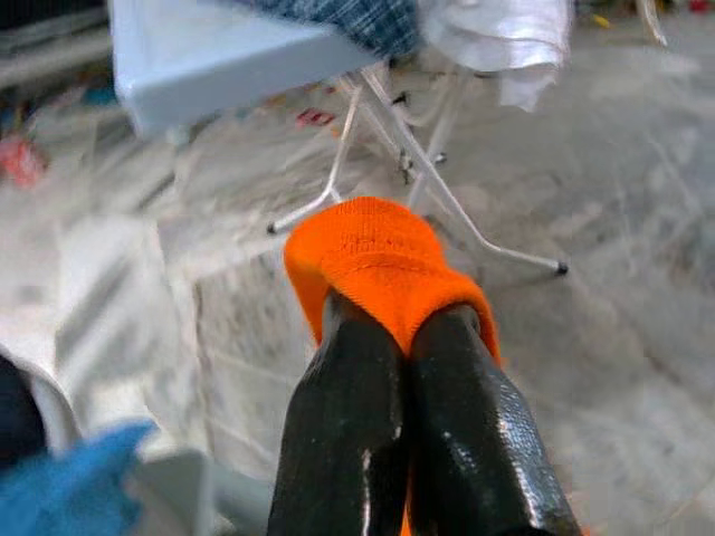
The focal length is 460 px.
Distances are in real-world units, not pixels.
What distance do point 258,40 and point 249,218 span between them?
91.4cm

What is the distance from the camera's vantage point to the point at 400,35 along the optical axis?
1.299ft

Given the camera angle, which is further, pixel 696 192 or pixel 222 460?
pixel 696 192

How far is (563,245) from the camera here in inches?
42.59

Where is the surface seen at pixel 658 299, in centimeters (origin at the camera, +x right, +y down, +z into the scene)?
(63.0, 7.2, 95.6)

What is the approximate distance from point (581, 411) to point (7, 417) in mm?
856

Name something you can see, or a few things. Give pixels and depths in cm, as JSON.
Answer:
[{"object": "orange garment", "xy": [374, 251], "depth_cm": 8.4}]

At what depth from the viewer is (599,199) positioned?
3.831 ft

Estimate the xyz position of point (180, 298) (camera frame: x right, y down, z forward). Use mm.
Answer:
(-455, 81, 1118)

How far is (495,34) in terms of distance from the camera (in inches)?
16.53

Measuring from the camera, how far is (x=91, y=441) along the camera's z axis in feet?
0.99

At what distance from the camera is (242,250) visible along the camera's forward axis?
1202mm

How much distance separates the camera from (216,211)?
4.323ft

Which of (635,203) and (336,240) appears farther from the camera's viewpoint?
(635,203)

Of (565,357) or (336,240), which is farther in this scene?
(565,357)

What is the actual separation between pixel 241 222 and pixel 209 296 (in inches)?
10.12

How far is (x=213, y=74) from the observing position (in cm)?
38.4

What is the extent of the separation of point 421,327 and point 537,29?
1.444ft
